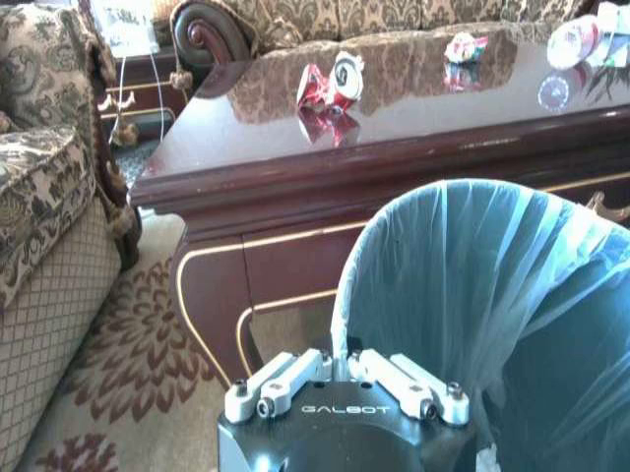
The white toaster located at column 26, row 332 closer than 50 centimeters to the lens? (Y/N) not in this picture
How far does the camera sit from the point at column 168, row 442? 75.9 centimeters
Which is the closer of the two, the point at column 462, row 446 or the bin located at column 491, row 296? the point at column 462, row 446
